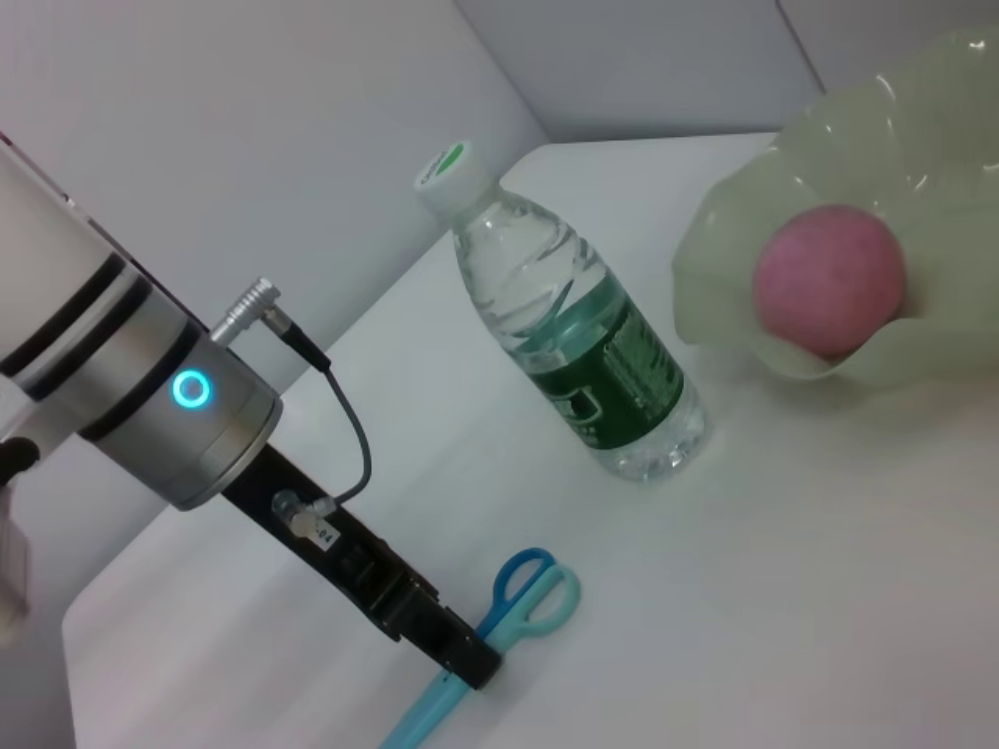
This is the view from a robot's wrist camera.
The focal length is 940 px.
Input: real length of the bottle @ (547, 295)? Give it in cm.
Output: 18.0
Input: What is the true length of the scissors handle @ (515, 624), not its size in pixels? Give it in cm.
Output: 4.7
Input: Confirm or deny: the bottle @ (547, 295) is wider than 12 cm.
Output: no
